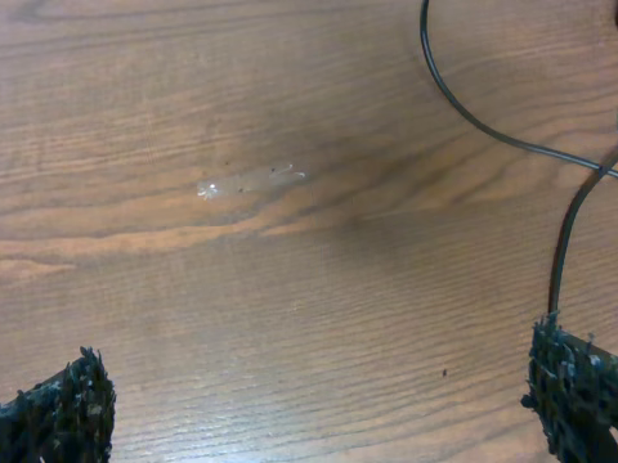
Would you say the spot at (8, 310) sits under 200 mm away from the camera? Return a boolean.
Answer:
False
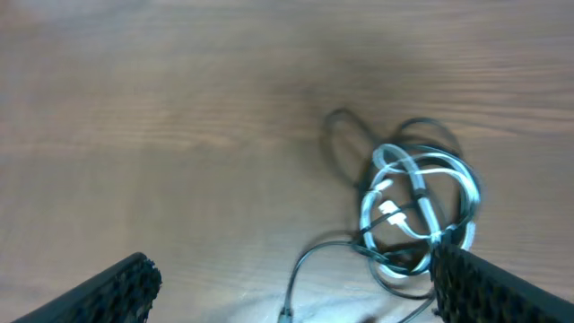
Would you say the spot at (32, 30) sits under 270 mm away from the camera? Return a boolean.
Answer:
False
